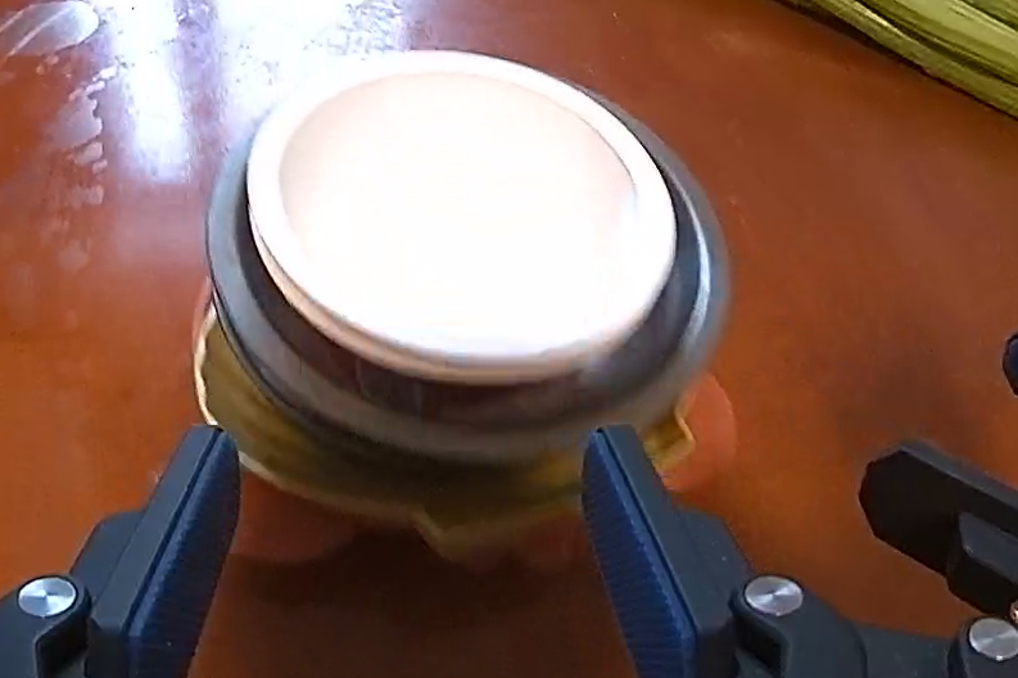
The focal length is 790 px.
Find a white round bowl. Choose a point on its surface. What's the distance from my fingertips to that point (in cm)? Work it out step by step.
Where the fingertips would meet: at (416, 443), depth: about 13.1 cm
White round bowl: at (449, 213), depth: about 19.5 cm
Ahead = object depth - fingertip depth = 19.5 - 13.1 = 6.4 cm
Right of the fingertips: about 0.8 cm
Down from the fingertips: about -4.1 cm
Distance = sqrt(ahead^2 + right^2 + down^2) = sqrt(6.4^2 + 0.8^2 + (-4.1)^2) = 7.6 cm
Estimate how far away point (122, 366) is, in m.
0.254
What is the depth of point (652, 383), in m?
0.187
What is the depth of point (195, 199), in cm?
31.1
